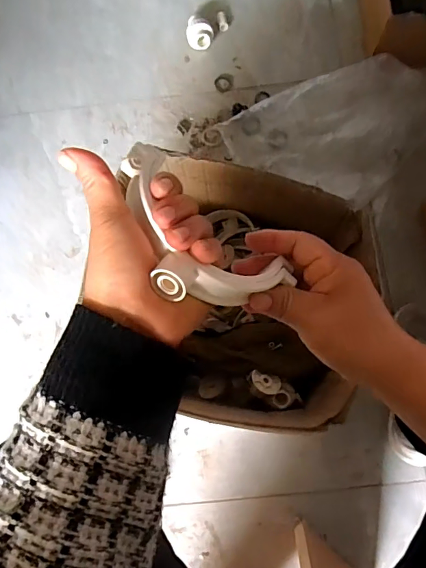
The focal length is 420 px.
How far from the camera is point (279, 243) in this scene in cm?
30.2

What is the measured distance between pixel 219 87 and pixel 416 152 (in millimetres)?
428

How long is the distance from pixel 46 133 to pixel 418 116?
76.7 centimetres

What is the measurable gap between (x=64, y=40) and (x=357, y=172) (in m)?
0.732

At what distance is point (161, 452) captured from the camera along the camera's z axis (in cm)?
26.3

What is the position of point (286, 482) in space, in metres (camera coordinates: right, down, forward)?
(0.126, 0.340, 0.724)

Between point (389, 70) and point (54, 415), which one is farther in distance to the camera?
point (389, 70)

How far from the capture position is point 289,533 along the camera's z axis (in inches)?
27.55

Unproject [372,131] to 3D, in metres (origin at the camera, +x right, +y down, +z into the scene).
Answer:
(0.313, -0.301, 0.830)

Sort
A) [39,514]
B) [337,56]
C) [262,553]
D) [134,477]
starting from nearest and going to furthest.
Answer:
[39,514]
[134,477]
[262,553]
[337,56]

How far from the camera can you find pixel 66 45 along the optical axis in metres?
0.975

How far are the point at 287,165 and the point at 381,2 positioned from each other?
369 mm

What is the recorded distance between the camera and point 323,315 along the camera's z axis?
0.278 m

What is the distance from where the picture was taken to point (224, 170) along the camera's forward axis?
0.592m

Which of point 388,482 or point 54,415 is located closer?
point 54,415

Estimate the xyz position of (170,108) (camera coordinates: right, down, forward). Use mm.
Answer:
(-92, -384, 922)

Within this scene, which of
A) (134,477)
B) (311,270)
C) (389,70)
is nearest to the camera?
(134,477)

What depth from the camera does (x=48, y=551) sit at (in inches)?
8.27

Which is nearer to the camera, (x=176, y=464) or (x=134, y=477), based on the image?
(x=134, y=477)

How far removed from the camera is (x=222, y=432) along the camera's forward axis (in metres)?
0.751

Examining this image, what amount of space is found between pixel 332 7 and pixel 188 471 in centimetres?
101.9

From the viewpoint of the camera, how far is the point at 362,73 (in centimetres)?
83.4

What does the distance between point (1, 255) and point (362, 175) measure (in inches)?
29.03
